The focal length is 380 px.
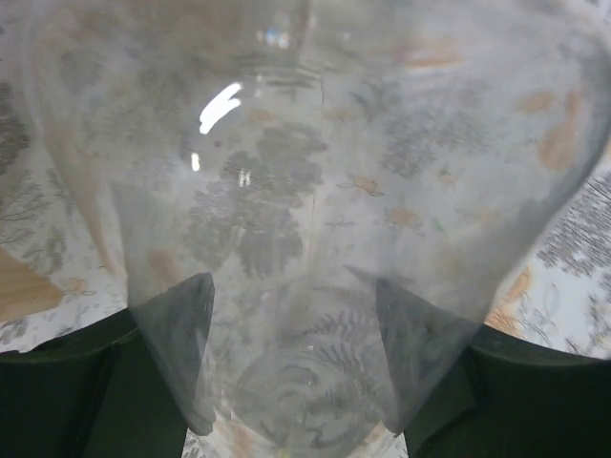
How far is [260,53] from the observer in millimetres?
268

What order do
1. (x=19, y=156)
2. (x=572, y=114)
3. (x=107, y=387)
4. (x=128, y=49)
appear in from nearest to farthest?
(x=107, y=387), (x=572, y=114), (x=128, y=49), (x=19, y=156)

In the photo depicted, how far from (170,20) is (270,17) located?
0.077 meters

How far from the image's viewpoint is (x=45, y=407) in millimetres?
54

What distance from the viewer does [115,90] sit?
0.281 meters

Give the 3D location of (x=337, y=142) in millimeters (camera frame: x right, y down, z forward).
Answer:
(28, -63, 264)

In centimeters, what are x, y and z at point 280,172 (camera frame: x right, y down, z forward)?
(-1.2, -4.2, 26.2)

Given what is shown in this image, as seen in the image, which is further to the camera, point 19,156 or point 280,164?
point 19,156

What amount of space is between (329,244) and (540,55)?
0.652 feet

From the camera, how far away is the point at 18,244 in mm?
301

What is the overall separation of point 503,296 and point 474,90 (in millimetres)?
145

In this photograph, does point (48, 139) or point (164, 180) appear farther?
point (48, 139)

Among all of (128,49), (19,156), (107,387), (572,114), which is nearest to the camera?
(107,387)

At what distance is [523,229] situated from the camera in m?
0.254

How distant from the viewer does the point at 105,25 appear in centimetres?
28.1

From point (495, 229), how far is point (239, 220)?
17.6 cm

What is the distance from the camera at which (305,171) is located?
0.262 metres

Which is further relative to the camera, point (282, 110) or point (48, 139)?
point (48, 139)

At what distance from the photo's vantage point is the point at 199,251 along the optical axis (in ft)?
0.855

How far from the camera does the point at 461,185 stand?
10.19 inches

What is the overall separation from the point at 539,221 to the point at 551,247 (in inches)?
0.80

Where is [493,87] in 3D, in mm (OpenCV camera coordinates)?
(138, -102, 261)

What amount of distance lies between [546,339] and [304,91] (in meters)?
0.235
